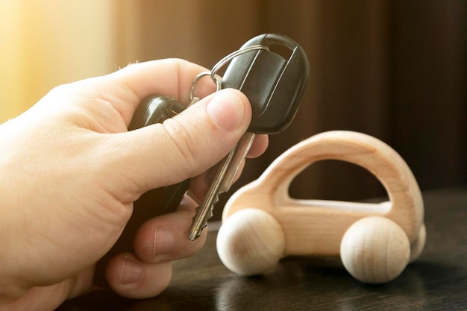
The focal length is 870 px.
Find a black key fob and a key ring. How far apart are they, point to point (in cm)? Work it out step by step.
Black key fob: pixel (149, 198), depth ≈ 31.9 cm
Key ring: pixel (221, 66), depth ≈ 30.9 cm
Difference across the image ≈ 5.4 cm
Depth difference = 31.9 - 30.9 = 1.0 cm
Total distance = √(difference across the image² + depth difference²) = √(5.4² + 1.0²) = 5.5 cm
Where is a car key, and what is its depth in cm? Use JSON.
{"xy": [266, 104], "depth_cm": 29.5}
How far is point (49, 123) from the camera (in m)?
0.283
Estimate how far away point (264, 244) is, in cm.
33.3
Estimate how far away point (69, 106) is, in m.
0.296
